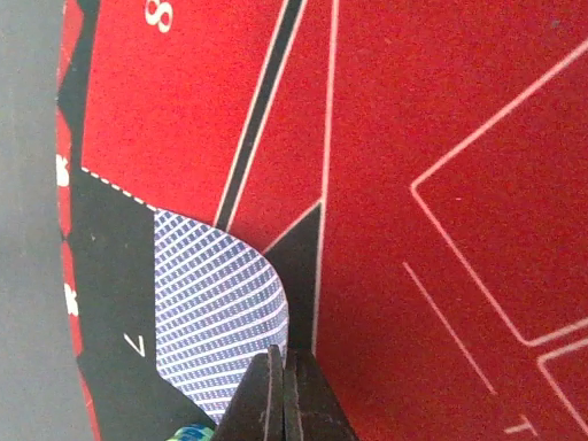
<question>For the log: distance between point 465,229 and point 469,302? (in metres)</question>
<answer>approx. 0.014 metres</answer>
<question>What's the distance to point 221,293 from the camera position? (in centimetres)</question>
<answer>approx. 12.7 centimetres</answer>
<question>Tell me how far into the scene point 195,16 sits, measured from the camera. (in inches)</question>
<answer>approx. 4.7 inches</answer>
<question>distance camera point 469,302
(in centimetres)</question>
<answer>approx. 8.4 centimetres</answer>
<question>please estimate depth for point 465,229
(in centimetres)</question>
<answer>approx. 8.3 centimetres</answer>
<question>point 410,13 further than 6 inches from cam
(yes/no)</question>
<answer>no</answer>
